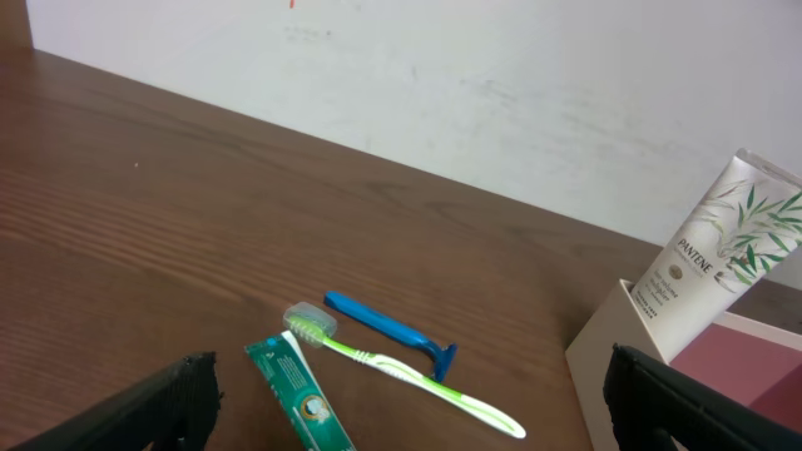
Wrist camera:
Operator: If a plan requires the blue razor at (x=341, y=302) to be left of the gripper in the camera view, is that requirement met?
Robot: Yes.
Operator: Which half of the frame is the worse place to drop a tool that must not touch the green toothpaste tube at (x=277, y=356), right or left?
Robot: Left.
